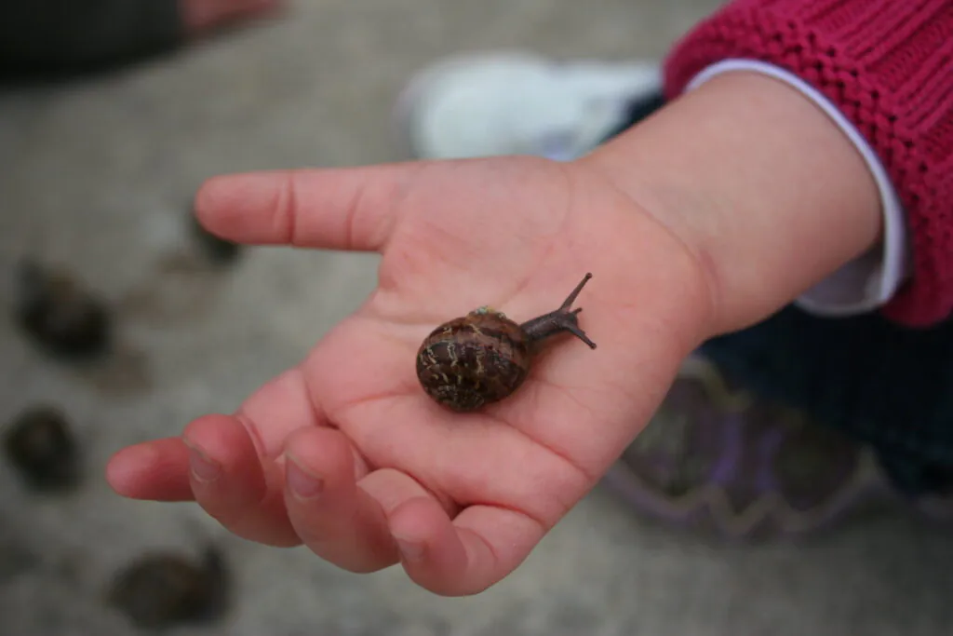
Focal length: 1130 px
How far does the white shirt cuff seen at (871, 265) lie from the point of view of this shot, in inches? The camera is 10.0 in from the white shirt cuff seen at (871, 265).
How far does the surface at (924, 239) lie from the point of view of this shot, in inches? The camera is 9.1 in from the surface at (924, 239).
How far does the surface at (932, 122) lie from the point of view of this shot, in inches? The camera is 9.0 in from the surface at (932, 122).
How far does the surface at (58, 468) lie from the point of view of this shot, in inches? The camera is 13.5 in from the surface at (58, 468).
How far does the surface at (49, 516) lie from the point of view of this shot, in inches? The camera is 13.4 in from the surface at (49, 516).
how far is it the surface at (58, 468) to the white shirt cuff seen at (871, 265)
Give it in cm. 24.1 cm
